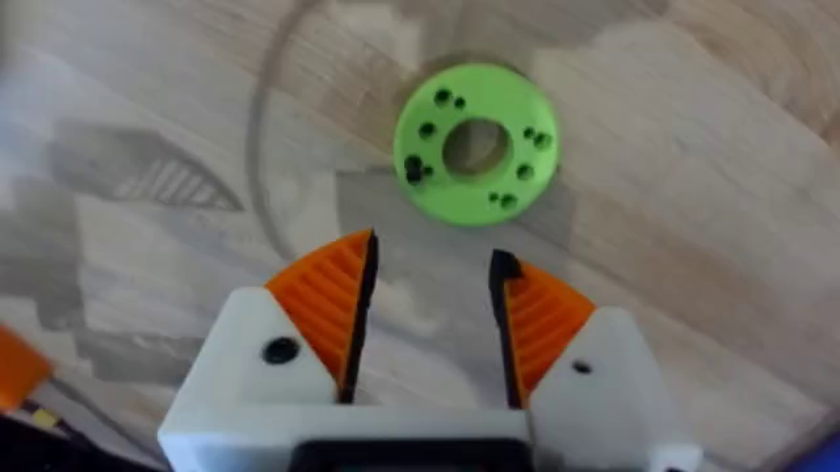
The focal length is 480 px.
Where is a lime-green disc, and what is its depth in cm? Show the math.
Position in the image: (477, 91)
Opposite edges: (394, 144), (558, 144)
Apparent span = 558 - 394 = 164 px
Real span ≈ 8.6 cm
Depth = focal length * real span / apparent span = 480 * 8.6 / 164 = 25.2 cm
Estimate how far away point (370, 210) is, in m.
0.286
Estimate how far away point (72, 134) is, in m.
0.263
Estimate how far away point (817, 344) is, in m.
0.337
